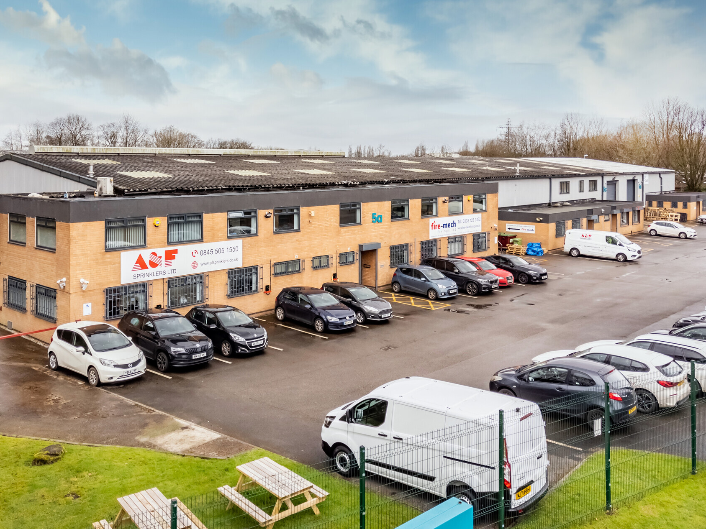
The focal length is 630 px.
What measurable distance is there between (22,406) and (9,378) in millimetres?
2758

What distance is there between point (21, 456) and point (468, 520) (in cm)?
921

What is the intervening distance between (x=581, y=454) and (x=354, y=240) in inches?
776

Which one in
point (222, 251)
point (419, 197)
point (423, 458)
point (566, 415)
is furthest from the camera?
point (419, 197)

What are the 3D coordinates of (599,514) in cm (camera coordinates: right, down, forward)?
(368, 375, 964)

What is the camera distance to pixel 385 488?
10.5 m

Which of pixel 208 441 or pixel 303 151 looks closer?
pixel 208 441

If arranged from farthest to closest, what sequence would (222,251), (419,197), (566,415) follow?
(419,197)
(222,251)
(566,415)

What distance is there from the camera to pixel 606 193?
6243 cm

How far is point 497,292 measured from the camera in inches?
1213

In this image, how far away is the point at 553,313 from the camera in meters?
26.2

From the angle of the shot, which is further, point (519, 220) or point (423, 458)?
point (519, 220)

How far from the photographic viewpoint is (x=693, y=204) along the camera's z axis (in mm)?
64470

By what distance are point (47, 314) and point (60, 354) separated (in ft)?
13.9

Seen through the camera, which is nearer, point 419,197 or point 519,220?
point 419,197

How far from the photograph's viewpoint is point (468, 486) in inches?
375

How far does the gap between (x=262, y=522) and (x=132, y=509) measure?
70.2 inches

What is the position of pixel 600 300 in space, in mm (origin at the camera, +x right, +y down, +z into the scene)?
(10986, 1618, 28661)

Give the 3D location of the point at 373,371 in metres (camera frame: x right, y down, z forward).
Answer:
(0.59, 3.10, 18.48)

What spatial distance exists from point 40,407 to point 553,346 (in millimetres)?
15412

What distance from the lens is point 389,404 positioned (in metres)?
10.8

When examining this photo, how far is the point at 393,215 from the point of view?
107 ft

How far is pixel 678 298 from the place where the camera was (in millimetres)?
28963
